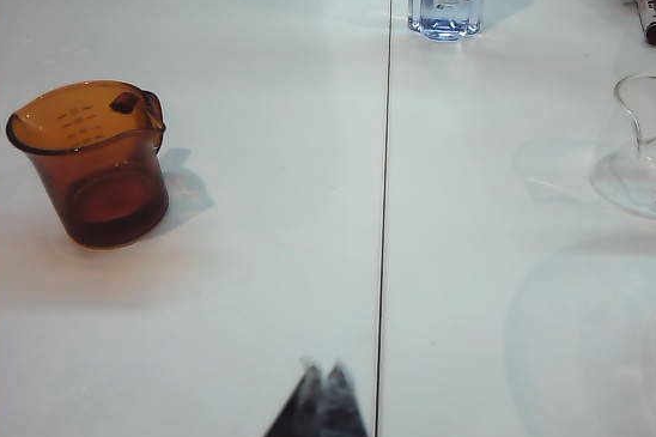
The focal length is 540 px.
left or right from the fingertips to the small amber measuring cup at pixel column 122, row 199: left
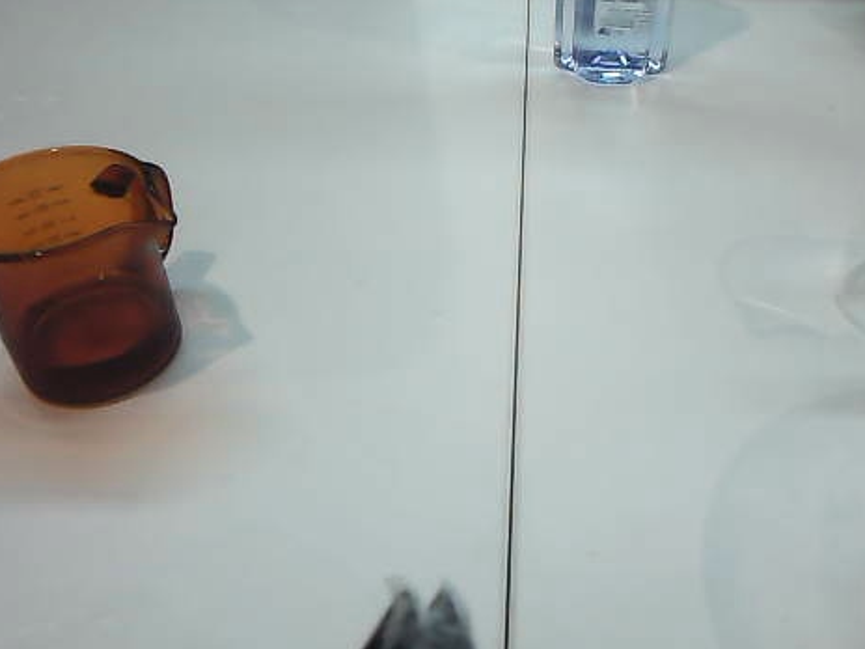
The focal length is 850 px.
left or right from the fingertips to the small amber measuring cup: left
